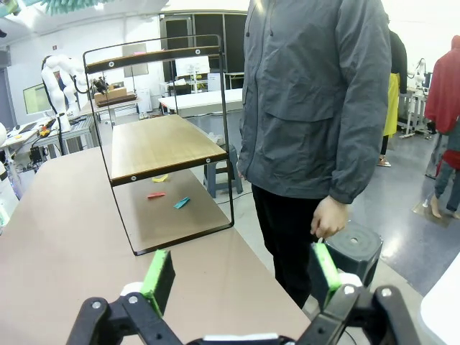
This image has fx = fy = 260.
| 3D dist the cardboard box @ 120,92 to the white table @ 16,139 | 1159 millimetres. |
